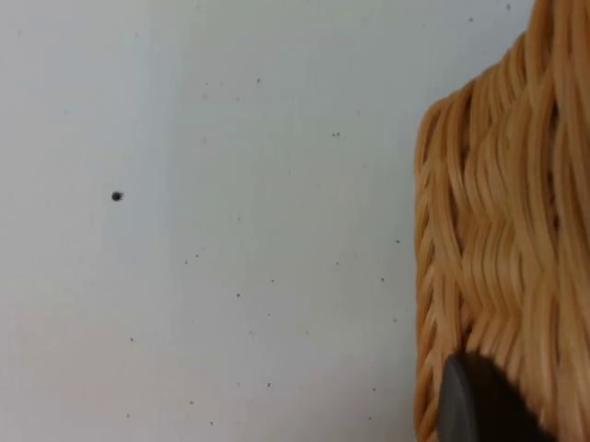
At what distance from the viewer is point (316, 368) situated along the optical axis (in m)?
0.157

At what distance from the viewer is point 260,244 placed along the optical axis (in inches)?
6.05

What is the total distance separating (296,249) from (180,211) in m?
0.033

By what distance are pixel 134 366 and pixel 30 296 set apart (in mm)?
30

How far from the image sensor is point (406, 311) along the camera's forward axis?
16.2cm

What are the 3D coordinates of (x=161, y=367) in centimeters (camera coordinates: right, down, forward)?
(-3.6, 3.6, 14.8)

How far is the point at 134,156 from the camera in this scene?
5.77 inches

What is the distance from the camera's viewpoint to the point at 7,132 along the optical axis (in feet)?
0.442

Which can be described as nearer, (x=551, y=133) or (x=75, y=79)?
(x=551, y=133)

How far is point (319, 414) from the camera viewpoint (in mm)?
157

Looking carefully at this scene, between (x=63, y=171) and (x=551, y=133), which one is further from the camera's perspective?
(x=63, y=171)

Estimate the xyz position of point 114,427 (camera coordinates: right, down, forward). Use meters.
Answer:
(-0.046, 0.049, 0.142)

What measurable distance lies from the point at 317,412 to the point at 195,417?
0.033m

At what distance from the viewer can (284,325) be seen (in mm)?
155

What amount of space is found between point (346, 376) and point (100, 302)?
69 mm

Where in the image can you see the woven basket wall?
(498, 231)

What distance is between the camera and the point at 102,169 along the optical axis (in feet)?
0.473
